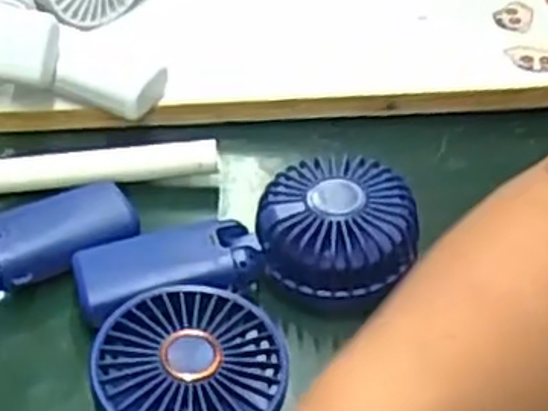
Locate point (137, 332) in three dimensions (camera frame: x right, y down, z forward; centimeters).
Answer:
(-6.3, 5.9, 43.5)

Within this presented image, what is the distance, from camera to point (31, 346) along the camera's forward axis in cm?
49.1

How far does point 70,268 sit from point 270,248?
10.7cm

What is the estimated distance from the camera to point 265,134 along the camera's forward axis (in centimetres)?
61.4

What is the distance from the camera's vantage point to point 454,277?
357 mm

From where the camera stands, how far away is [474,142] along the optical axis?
2.002 feet

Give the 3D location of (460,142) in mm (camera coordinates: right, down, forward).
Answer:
(118, -40, 610)

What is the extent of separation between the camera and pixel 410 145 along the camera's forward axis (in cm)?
60.8

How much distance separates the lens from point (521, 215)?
1.274 feet

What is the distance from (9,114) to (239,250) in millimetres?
197

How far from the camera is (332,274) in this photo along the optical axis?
48.9 cm

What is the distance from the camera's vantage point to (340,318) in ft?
1.61

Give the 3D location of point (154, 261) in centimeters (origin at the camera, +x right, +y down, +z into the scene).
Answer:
(-6.2, 2.9, 49.5)

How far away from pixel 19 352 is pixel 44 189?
0.11 meters

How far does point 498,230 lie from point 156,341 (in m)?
0.16

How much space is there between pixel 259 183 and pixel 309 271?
0.359 feet

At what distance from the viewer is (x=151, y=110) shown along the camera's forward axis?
1.967 feet
